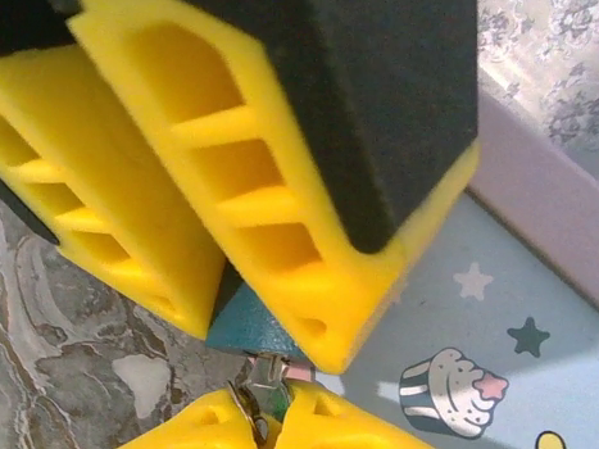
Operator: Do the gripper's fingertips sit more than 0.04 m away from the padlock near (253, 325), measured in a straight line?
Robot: no
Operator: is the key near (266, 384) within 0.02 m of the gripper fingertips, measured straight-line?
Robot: yes
